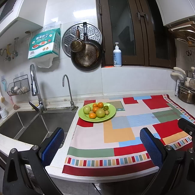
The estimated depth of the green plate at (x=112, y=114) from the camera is 0.480 m.
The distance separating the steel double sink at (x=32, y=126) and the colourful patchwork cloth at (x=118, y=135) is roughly 0.557 m.
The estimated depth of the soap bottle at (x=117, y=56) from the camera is 0.606 m.
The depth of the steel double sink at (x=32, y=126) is 0.500 m.
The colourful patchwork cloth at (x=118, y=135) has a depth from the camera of 0.358 m.
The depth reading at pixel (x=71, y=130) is 0.403 m.
